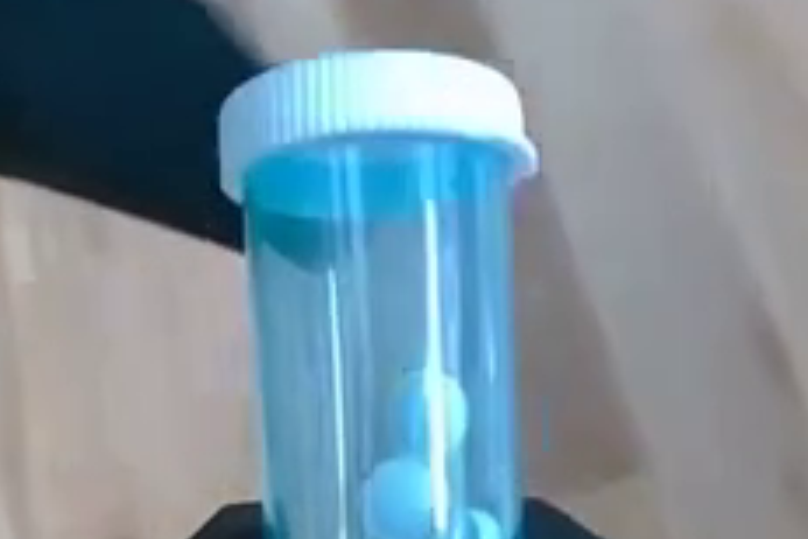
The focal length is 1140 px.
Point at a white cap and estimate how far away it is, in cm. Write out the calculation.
Pixel: (313, 103)
Edges: (217, 133), (520, 107)
Apparent size = √((520 - 217)² + (133 - 107)²) = 304 px
Physical size ≈ 2.6 cm
Depth = focal length · physical size / apparent size = 1140 · 2.6 / 304 = 9.8 cm
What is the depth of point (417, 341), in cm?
9.1
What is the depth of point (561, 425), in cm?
30.9
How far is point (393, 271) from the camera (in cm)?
9.2
